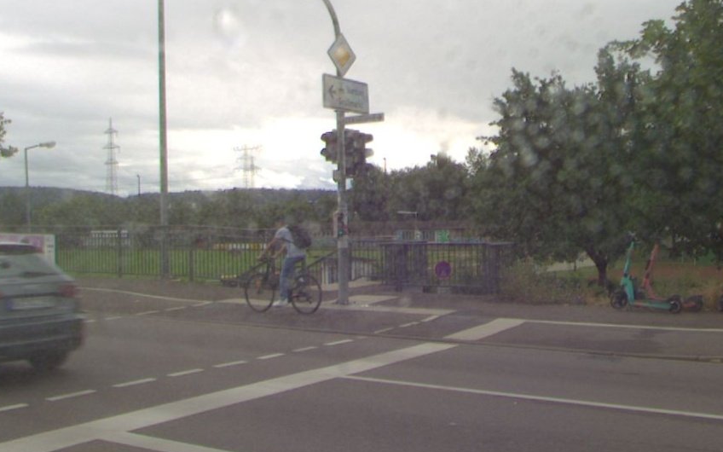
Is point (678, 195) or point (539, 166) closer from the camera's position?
point (678, 195)

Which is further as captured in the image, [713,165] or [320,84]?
[713,165]

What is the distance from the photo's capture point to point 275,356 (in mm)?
10173

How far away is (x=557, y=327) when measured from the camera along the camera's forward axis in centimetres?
1243

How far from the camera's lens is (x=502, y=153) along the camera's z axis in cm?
4090

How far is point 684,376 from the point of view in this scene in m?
8.68

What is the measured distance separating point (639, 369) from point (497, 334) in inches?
114

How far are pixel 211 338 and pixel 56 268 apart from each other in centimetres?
319

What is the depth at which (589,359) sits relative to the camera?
994 centimetres

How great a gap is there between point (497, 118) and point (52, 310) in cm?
3781

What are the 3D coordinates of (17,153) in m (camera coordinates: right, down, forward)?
(-11.40, -2.33, 27.95)

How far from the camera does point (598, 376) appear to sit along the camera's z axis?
8.72 metres

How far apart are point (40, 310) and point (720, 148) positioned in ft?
114

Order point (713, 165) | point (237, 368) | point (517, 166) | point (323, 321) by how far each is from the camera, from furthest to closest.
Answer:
1. point (517, 166)
2. point (713, 165)
3. point (323, 321)
4. point (237, 368)

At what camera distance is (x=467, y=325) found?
12852 mm

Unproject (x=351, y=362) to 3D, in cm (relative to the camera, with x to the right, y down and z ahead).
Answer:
(-11, 152, 967)

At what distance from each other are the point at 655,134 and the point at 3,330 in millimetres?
35879

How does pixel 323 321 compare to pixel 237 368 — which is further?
pixel 323 321

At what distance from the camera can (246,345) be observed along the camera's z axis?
11.1 meters

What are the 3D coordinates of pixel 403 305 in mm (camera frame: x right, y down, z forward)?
(786, 1411, 15424)

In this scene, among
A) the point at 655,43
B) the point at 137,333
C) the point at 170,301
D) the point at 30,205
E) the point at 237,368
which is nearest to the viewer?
the point at 237,368

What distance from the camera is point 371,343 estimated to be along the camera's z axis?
11.3 m

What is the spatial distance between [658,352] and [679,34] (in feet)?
26.7
